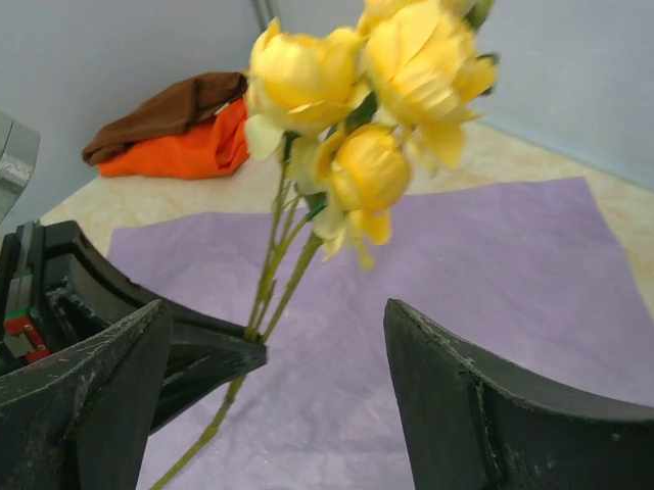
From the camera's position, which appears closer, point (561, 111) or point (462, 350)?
point (462, 350)

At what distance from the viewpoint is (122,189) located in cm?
60.0

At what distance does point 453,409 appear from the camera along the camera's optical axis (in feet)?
0.30

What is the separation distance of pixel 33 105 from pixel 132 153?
0.15 m

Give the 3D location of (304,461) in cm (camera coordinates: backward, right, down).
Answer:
(-35.4, -1.9, 17.6)

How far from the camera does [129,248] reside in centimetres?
52.6

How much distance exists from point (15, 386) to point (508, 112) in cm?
56.4

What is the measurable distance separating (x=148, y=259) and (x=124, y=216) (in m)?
0.10

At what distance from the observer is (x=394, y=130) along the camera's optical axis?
0.17 metres

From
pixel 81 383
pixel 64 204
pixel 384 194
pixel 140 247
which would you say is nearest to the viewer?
pixel 81 383

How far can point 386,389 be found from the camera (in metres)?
0.38

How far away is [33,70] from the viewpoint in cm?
54.9

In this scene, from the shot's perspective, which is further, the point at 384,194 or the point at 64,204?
the point at 64,204

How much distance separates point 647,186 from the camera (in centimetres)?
45.9

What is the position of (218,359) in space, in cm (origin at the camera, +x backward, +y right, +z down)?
(-22.6, -5.7, 6.0)

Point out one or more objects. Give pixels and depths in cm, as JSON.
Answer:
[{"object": "yellow flowers", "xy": [368, 168], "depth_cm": 17.0}]

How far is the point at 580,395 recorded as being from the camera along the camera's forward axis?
0.08 metres

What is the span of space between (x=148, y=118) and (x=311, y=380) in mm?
433
